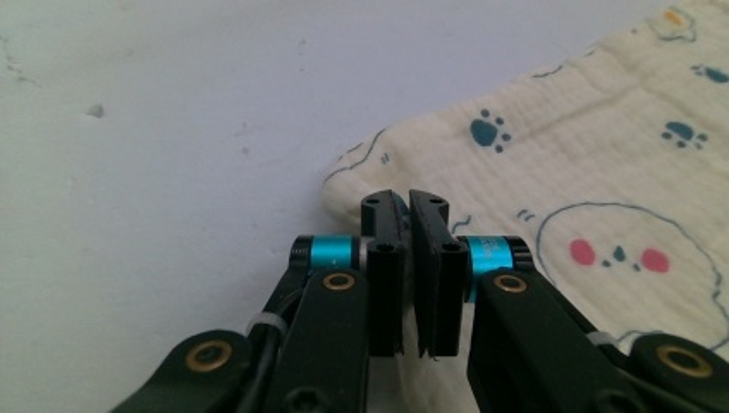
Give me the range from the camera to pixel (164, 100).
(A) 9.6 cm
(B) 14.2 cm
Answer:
(B) 14.2 cm
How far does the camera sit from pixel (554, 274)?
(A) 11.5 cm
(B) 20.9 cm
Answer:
(A) 11.5 cm
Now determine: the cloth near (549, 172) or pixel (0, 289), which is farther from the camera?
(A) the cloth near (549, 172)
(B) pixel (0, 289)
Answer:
(A) the cloth near (549, 172)
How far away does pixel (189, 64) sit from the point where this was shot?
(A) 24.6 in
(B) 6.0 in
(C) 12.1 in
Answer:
(B) 6.0 in
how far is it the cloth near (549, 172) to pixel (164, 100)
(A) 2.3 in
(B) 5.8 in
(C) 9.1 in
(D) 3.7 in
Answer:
(B) 5.8 in
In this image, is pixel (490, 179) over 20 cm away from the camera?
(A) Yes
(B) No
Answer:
(B) No
